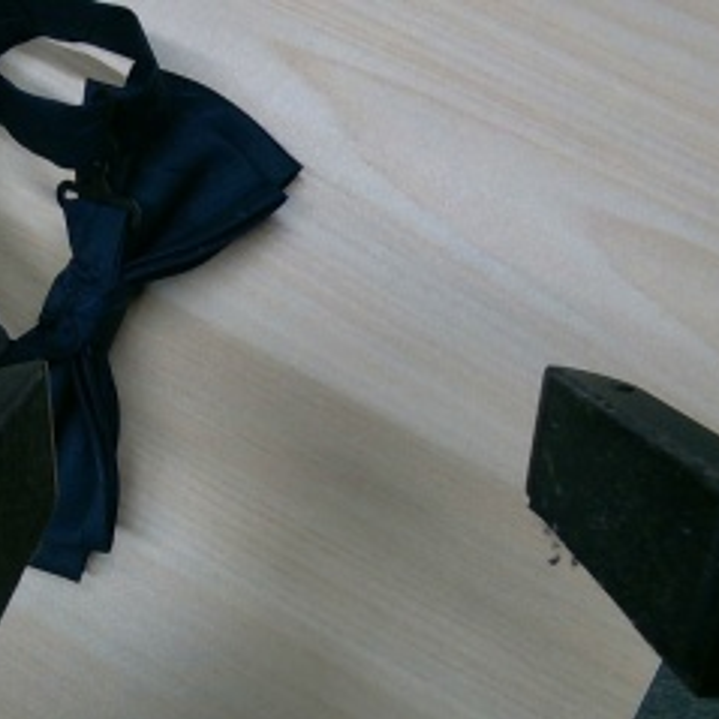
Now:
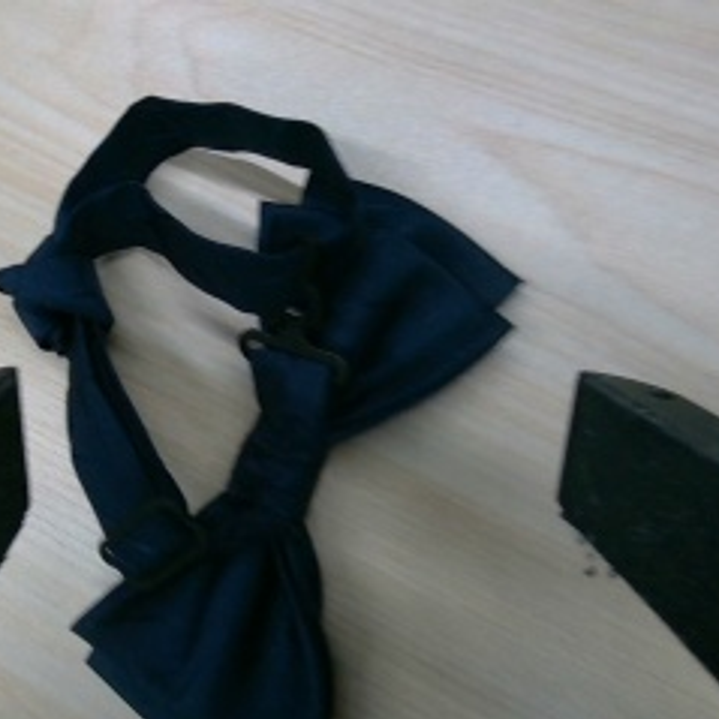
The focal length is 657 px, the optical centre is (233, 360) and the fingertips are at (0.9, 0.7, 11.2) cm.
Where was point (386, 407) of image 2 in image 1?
[177, 253]
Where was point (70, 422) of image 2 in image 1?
out of view
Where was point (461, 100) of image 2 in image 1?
[268, 18]
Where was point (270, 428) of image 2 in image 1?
[77, 264]
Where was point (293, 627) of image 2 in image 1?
[88, 440]
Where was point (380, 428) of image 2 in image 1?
[175, 279]
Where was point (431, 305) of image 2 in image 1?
[223, 176]
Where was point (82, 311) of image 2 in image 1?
out of view
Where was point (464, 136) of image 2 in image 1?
[267, 48]
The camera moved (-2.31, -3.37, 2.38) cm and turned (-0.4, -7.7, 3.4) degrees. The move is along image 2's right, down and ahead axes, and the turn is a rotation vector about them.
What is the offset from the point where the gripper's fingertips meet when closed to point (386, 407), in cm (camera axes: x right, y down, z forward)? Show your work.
Same point in image 1: (177, 253)
Lens distortion: small
With the camera's turn undone = (177, 253) rotated by (0.4, 7.7, -3.4) degrees = (259, 250)
Parallax in y = 250 - 407 = -157 px
Pixels from centre = 250 - 360 = -110 px
Depth = (focal length * move down - pixels from centre * move ahead) / parallax = (657 * (-3.37) - (-110) * 2.38) / (-157) = (-2214.09 - (-261.8)) / (-157) = -1952.29 / (-157) = 12.4 cm
Right of the camera = (x - centre x) * depth / focal length = (386 - 233) * 12.4 / 657 = 2.9 cm
Down from the camera = (y - centre y) * depth / focal length = (407 - 360) * 12.4 / 657 = 0.9 cm
Offset = (right, down, depth) - fingertips = (2.9, 0.9, 12.4) - (0.9, 0.7, 11.2) = (2.0, 0.2, 1.2) cm
Would closing now pinch that exact spot? maybe
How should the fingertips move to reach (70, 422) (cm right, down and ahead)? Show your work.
Same point in image 1: out of view, so can't triangulate
Estimated depth ≈ 13.9 cm
Right of the camera = (x - centre x) * depth / focal length = (70 - 233) * 13.9 / 657 = -3.4 cm
Down from the camera = (y - centre y) * depth / focal length = (422 - 360) * 13.9 / 657 = 1.3 cm
Offset = (right, down, depth) - fingertips = (-3.4, 1.3, 13.9) - (0.9, 0.7, 11.2) = (-4.3, 0.6, 2.7) cm
Would closing now pinch that exact spot? no
